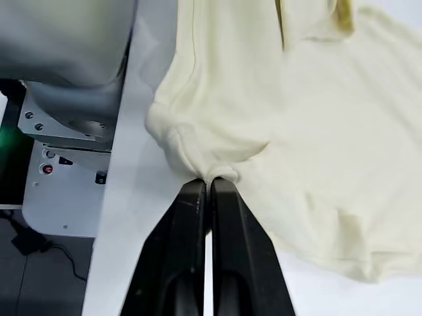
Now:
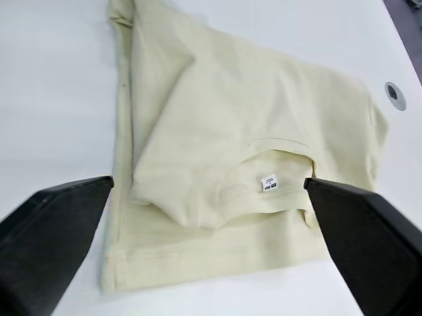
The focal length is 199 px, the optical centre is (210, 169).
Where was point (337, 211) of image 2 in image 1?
on the gripper
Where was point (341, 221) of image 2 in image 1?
on the gripper
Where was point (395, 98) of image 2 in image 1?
out of view
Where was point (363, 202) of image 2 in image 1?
on the gripper
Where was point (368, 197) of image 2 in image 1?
on the gripper
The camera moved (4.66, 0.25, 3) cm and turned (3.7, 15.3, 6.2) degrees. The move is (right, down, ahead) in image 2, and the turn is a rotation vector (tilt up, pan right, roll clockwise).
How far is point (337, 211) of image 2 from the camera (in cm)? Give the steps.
Match in image 1: it moves with the camera, so can't triangulate
Depth by eye ~ 7.5 cm
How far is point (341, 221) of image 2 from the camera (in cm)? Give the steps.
Match in image 1: it moves with the camera, so can't triangulate
Depth by eye ~ 7.2 cm
